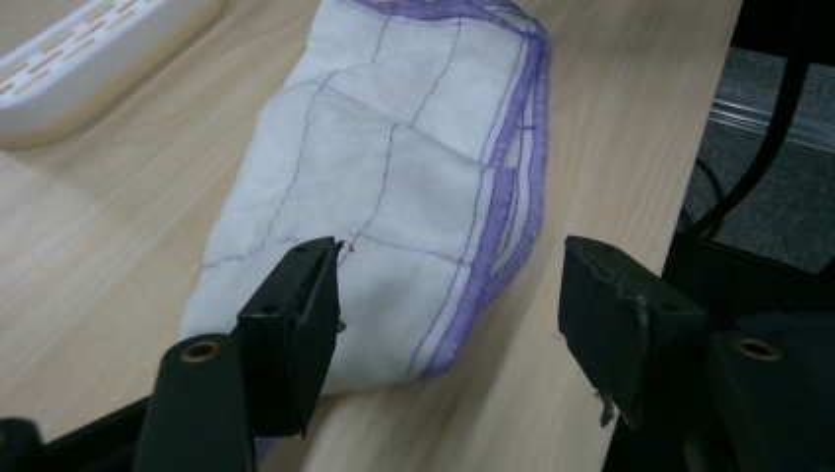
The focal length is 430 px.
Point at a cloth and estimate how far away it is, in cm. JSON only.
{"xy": [392, 164], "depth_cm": 15.9}
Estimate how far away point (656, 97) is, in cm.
21.5
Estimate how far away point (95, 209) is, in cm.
19.4
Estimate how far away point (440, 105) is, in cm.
21.4
